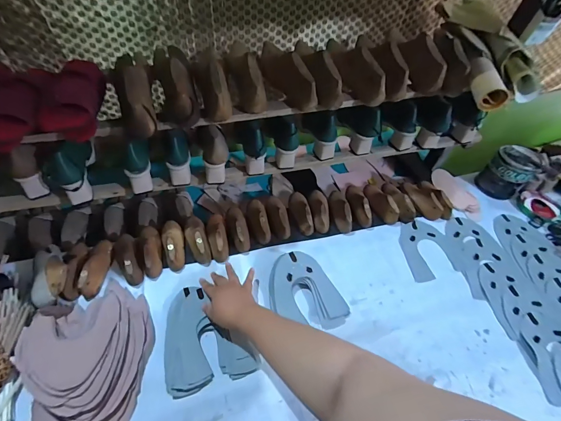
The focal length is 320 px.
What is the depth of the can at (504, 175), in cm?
91.6
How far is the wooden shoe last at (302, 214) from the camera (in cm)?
84.9
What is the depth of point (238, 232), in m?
0.782
